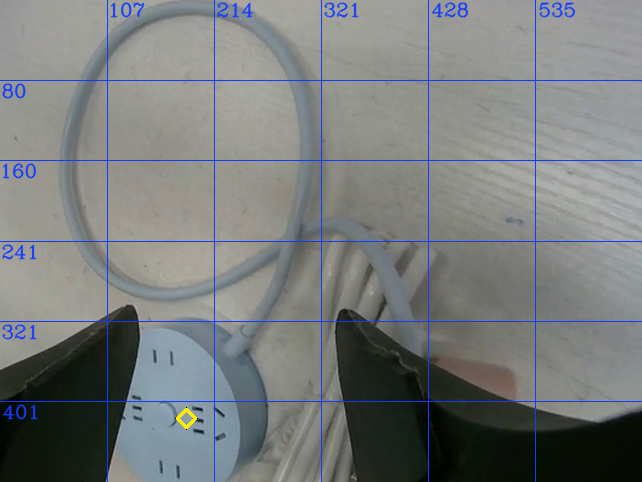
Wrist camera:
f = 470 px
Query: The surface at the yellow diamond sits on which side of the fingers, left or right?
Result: left
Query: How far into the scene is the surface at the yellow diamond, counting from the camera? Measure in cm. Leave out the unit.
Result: 26.3
